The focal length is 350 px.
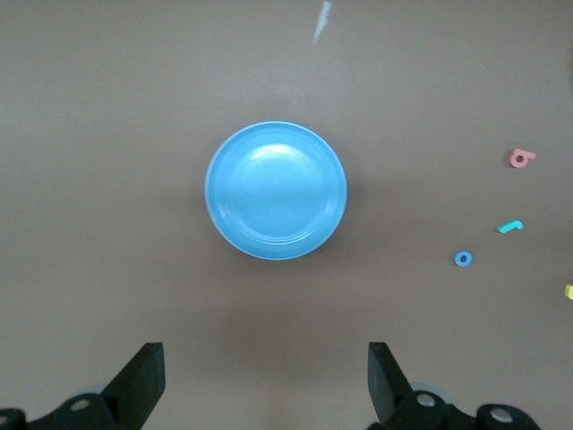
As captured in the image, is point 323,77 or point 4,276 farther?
point 4,276

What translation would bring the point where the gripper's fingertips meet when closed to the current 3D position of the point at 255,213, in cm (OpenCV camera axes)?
(-4.0, -7.0, 35.2)

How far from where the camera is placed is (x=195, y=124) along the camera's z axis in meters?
0.493

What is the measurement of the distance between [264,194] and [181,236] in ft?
0.477

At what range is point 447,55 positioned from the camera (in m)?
0.469

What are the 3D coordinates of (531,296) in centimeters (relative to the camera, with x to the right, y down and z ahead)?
(38.8, 12.4, 55.1)

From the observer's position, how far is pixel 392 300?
554mm

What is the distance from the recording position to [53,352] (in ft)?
1.903

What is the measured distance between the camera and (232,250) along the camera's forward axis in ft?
1.759

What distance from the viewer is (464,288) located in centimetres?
54.8

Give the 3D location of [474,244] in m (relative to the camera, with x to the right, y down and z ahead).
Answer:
(0.286, 0.039, 0.531)

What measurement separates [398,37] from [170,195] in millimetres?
391

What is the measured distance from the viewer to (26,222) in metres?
0.528

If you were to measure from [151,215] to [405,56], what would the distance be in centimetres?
42.8

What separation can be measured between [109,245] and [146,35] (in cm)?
30.9

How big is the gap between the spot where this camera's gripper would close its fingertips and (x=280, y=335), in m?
0.425

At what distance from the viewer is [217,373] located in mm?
587

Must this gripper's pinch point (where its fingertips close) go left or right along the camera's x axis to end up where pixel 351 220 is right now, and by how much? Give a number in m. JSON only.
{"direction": "right", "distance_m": 0.104}

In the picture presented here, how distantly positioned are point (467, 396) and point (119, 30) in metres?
0.789

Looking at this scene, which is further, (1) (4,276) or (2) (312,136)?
(1) (4,276)

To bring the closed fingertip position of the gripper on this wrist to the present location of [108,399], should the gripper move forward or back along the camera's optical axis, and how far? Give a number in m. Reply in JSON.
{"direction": "back", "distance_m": 0.052}

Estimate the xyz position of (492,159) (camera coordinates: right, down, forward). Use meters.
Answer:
(0.296, -0.087, 0.500)

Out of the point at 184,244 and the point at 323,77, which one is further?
the point at 184,244

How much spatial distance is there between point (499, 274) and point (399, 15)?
1.348ft

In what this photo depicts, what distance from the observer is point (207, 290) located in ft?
1.810
